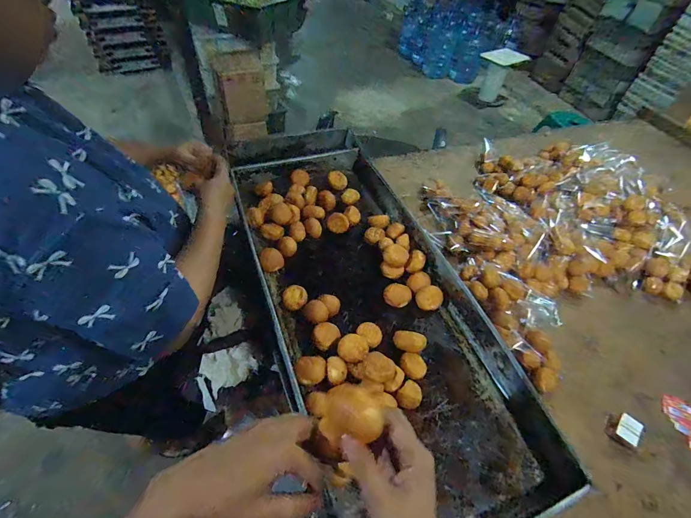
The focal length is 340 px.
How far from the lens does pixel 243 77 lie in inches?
76.09

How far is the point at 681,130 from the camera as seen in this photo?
1580mm

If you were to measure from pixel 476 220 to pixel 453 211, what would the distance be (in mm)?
70

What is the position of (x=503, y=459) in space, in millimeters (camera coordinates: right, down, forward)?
(249, 317, 541)

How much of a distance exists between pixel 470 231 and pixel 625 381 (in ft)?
1.604

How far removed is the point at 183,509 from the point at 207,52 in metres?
2.118

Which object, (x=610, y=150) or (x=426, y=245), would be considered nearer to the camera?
(x=426, y=245)

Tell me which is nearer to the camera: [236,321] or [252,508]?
[252,508]

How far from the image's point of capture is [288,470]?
0.318 metres

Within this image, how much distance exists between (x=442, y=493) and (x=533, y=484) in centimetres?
14.1

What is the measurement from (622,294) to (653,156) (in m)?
1.019

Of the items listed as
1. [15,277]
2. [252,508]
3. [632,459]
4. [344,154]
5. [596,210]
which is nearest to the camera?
[252,508]

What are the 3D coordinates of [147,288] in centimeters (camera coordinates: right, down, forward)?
(-26.7, 4.0, 46.0)

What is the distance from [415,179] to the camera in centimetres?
128.3

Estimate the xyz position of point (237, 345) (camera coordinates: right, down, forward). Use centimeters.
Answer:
(-21.1, 16.8, 66.6)

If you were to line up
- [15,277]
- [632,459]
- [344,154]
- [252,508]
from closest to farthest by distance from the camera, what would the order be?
1. [252,508]
2. [15,277]
3. [632,459]
4. [344,154]

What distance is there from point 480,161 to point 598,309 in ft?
2.139

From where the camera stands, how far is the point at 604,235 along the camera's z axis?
3.318 ft

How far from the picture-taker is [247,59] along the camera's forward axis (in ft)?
6.255

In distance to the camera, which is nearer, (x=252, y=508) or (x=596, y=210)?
(x=252, y=508)

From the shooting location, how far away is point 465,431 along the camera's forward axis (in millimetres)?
569

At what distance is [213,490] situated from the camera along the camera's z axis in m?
0.294

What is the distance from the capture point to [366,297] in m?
0.742
